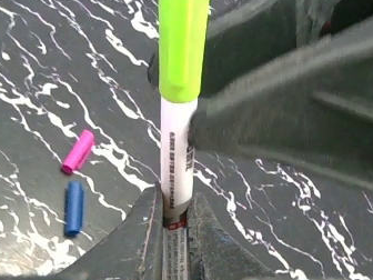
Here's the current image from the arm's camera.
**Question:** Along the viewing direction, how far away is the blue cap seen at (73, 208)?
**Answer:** ~0.339 m.

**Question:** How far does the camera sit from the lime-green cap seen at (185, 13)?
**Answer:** ~0.096 m.

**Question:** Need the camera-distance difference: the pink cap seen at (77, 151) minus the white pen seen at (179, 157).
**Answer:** ~0.241 m.

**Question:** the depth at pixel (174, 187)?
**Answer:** ~0.134 m.

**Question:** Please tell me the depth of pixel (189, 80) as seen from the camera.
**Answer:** ~0.108 m.

